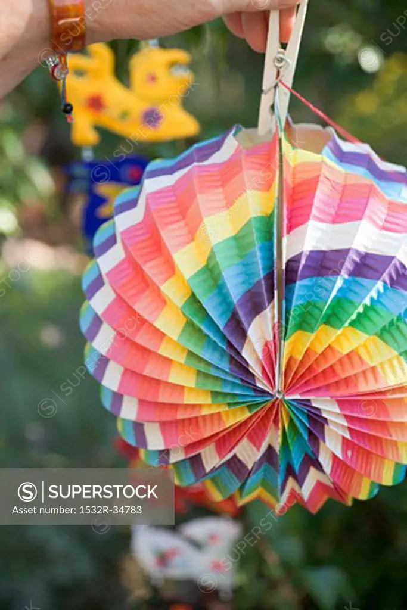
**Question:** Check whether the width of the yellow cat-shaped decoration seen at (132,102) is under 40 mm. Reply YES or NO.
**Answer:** NO

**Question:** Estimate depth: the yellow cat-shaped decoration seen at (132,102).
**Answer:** About 105.6 cm

